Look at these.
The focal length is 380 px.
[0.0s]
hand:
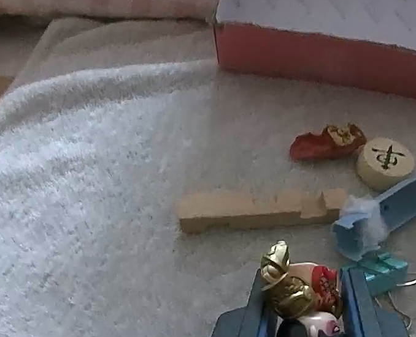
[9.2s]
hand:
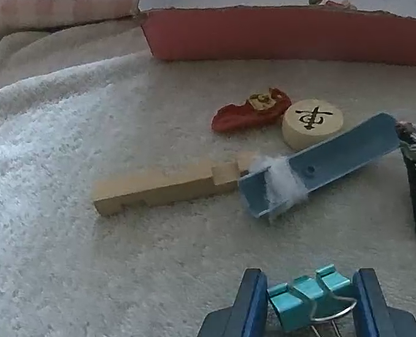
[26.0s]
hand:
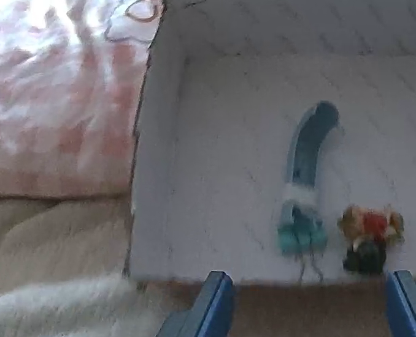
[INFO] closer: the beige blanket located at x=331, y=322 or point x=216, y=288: point x=216, y=288
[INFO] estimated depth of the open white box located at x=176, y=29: 24 centimetres
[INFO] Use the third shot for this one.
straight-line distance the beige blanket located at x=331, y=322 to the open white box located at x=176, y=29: 21 centimetres
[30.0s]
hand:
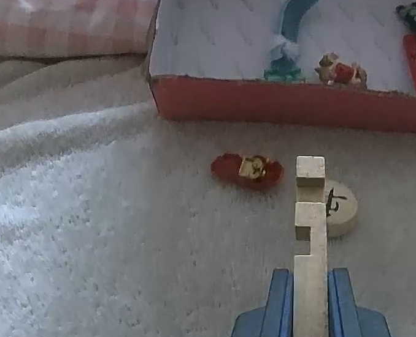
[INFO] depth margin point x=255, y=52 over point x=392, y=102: 6 centimetres
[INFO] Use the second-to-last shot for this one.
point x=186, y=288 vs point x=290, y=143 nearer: point x=186, y=288
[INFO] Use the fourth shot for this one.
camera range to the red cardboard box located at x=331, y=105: 21 centimetres
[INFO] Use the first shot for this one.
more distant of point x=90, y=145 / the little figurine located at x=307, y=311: point x=90, y=145
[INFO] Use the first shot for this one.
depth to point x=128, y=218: 18 centimetres
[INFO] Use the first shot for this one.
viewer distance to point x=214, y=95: 23 centimetres
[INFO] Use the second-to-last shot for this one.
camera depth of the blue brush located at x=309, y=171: 21 centimetres
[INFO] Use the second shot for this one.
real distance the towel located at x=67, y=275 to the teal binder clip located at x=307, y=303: 10 centimetres
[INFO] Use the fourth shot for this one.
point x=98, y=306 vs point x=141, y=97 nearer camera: point x=98, y=306
